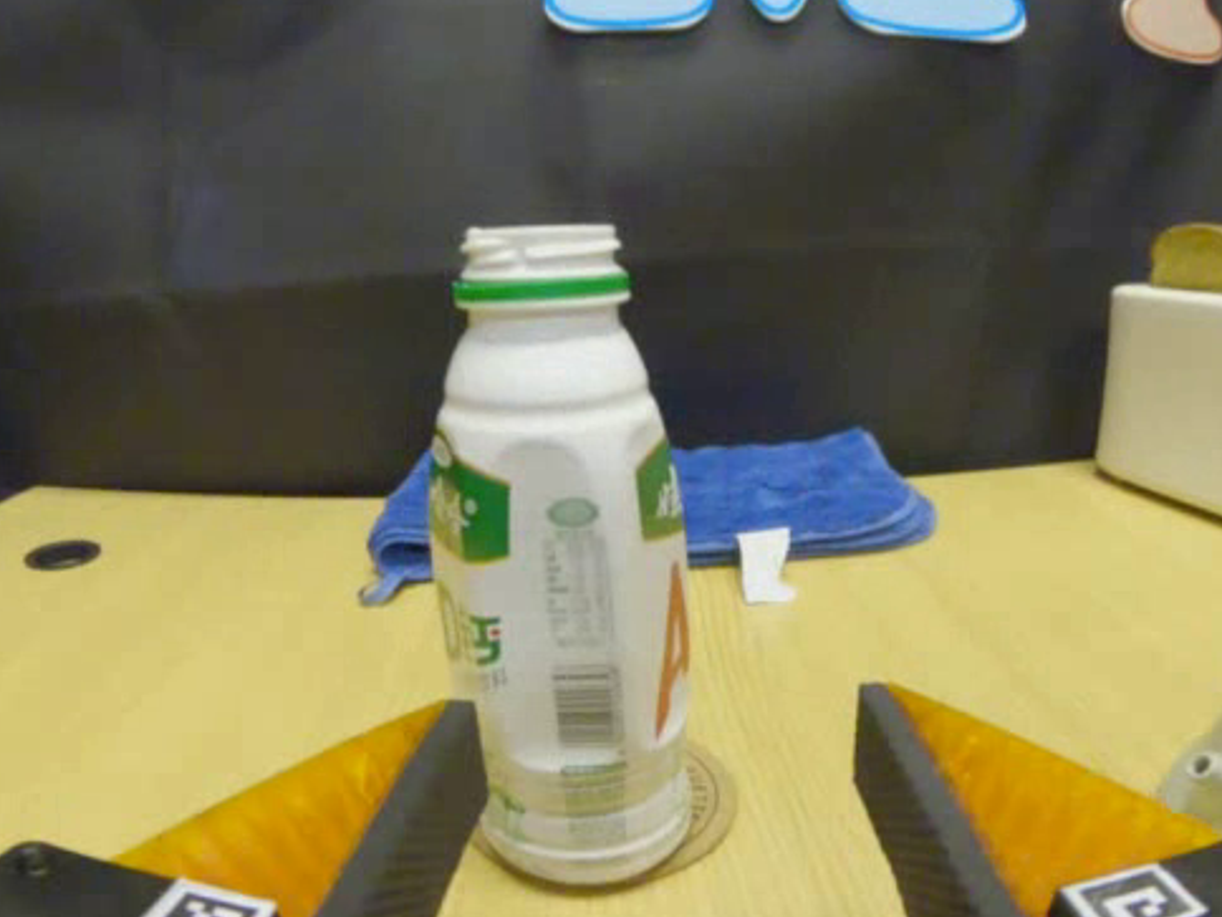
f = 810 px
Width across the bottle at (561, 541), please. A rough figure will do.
6 cm
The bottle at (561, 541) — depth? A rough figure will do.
16 cm
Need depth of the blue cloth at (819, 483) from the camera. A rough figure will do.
51 cm
